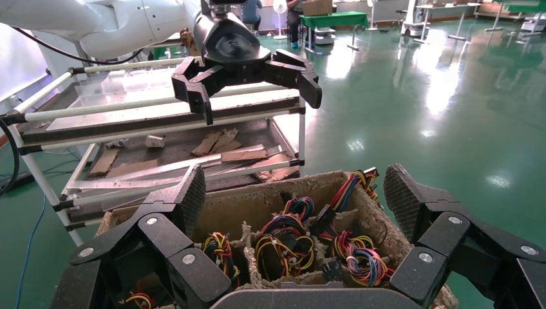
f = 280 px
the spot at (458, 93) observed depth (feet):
10
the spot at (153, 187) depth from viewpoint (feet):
4
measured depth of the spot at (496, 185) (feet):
6
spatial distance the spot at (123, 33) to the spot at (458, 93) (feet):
12
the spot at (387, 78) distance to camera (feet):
12
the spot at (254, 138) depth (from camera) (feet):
6
